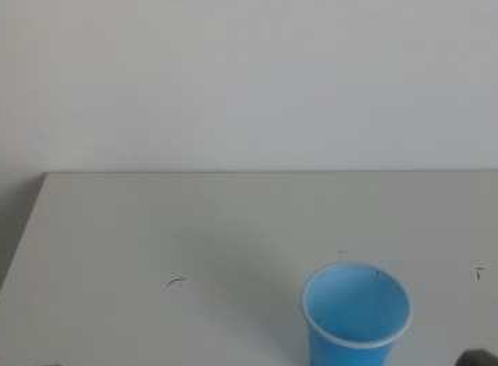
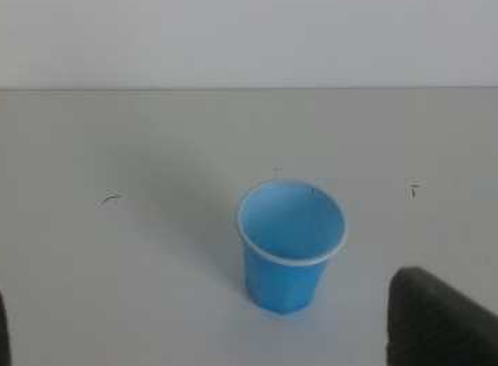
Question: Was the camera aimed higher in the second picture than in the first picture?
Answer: no

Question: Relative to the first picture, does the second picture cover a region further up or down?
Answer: down

